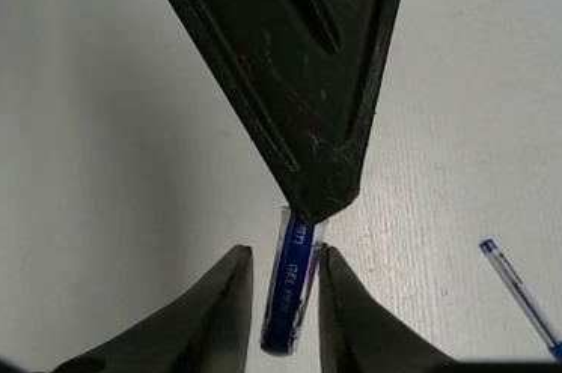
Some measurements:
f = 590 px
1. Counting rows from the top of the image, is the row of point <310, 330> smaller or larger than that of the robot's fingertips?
larger
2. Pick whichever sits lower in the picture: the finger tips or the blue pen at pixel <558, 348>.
the blue pen at pixel <558, 348>
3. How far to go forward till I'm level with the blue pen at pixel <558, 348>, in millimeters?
about 92 millimeters
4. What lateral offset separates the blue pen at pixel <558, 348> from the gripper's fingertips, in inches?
6.9 inches right
